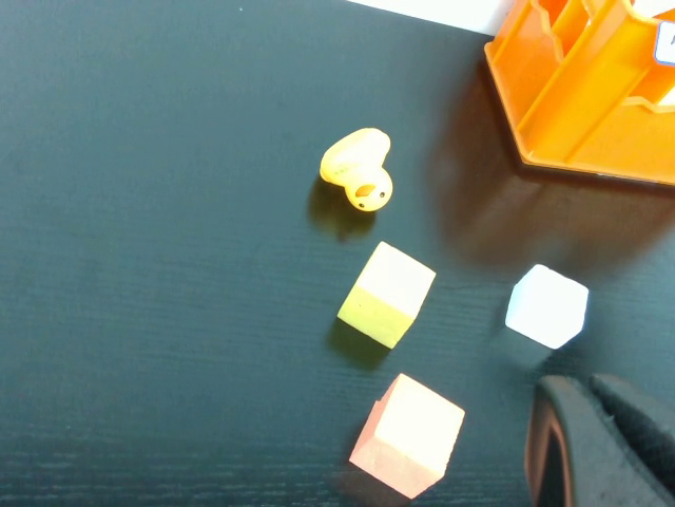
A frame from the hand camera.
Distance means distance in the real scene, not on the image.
- the spot at 64,274–the spot at 46,430 distance: 3.3 in
- the spot at 355,360–the spot at 174,133 distance: 7.4 in
- the spot at 623,174–the spot at 77,161 distance: 15.8 in
- closest to lens, the spot at 355,360 or the spot at 623,174: The spot at 355,360
- depth to the spot at 64,274: 13.1 in
